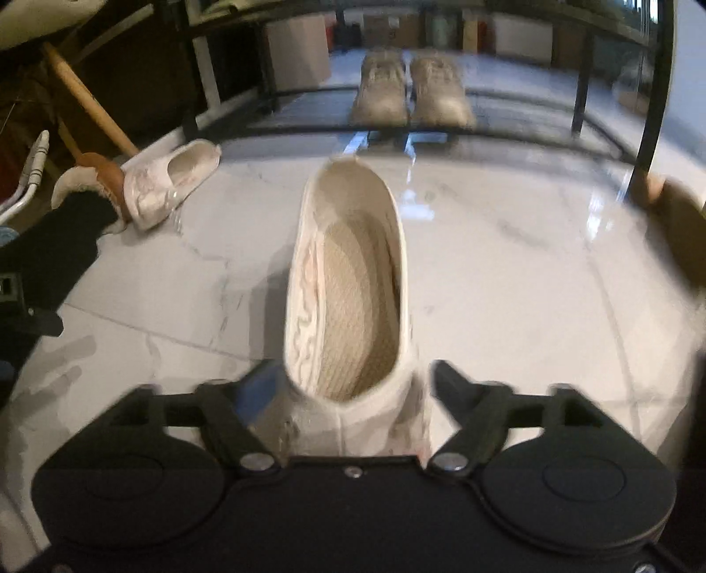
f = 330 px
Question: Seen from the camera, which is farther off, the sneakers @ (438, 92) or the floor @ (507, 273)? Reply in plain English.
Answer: In this photo, of the sneakers @ (438, 92) and the floor @ (507, 273), the more distant one is the sneakers.

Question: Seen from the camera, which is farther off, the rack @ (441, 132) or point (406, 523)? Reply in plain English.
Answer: In this photo, of the rack @ (441, 132) and point (406, 523), the more distant one is the rack @ (441, 132).

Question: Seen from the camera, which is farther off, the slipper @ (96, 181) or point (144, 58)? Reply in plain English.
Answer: In this photo, of the slipper @ (96, 181) and point (144, 58), the more distant one is point (144, 58).

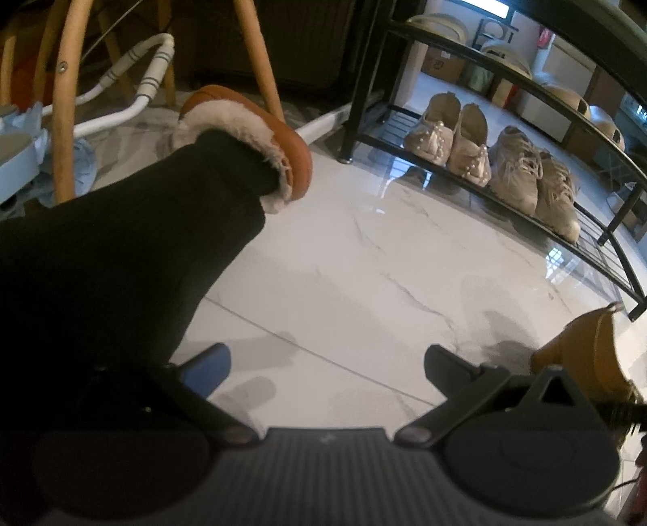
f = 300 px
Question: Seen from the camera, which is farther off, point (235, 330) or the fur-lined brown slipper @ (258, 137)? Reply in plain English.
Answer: In this photo, of point (235, 330) and the fur-lined brown slipper @ (258, 137), the more distant one is the fur-lined brown slipper @ (258, 137).

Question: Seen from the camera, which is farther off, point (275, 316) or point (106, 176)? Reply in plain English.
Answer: In this photo, of point (275, 316) and point (106, 176), the more distant one is point (106, 176).

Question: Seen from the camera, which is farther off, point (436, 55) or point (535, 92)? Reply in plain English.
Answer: In this photo, of point (436, 55) and point (535, 92), the more distant one is point (436, 55).

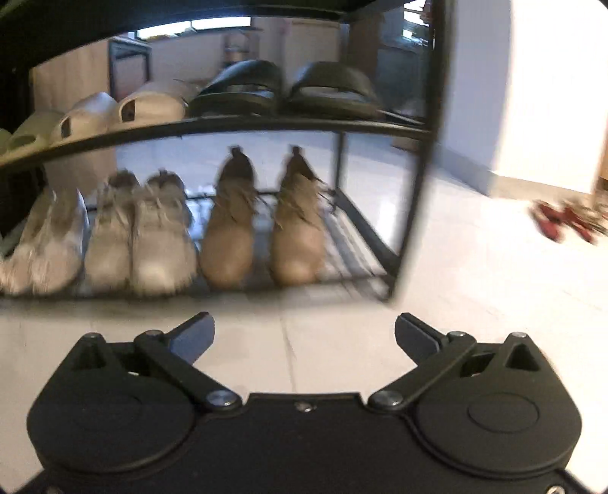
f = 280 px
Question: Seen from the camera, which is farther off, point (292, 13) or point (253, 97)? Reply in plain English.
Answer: In this photo, of point (292, 13) and point (253, 97), the more distant one is point (292, 13).

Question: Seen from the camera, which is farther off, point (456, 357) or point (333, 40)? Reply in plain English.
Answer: In this photo, of point (456, 357) and point (333, 40), the more distant one is point (333, 40).

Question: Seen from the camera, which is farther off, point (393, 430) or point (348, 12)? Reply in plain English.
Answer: In this photo, of point (393, 430) and point (348, 12), the more distant one is point (348, 12).

